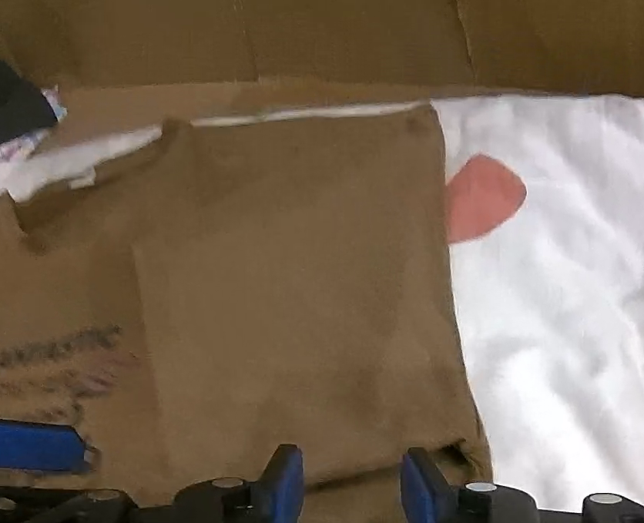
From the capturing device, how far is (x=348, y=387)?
247mm

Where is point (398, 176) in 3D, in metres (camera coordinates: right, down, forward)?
(0.043, -0.049, 0.322)

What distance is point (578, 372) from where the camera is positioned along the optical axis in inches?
8.67

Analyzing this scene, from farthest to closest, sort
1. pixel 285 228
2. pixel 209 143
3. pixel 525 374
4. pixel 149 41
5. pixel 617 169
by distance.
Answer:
pixel 149 41
pixel 209 143
pixel 285 228
pixel 617 169
pixel 525 374

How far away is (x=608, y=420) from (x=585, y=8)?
0.25m

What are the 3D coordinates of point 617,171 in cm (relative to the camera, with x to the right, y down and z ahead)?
(15.7, -5.2, 27.8)

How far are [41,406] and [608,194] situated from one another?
0.34 metres

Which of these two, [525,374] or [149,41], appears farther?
[149,41]

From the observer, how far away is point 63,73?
0.69m

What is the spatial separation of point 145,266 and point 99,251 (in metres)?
0.06

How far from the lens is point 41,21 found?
0.62 meters

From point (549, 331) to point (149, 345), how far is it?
20.4 cm

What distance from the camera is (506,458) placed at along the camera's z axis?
20.7 cm

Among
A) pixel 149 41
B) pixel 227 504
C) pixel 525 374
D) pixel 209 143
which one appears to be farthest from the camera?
pixel 149 41

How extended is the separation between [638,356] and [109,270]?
309 mm

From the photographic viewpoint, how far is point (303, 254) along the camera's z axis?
30.7 cm

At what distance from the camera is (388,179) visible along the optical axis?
0.32 m

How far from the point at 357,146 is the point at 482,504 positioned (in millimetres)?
286

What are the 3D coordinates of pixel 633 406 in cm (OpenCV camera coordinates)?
(12.6, 5.6, 20.2)

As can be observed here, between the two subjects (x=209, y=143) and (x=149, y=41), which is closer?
(x=209, y=143)

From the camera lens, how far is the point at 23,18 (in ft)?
2.06

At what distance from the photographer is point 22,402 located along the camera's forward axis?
306 millimetres

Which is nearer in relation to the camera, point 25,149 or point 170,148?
point 170,148
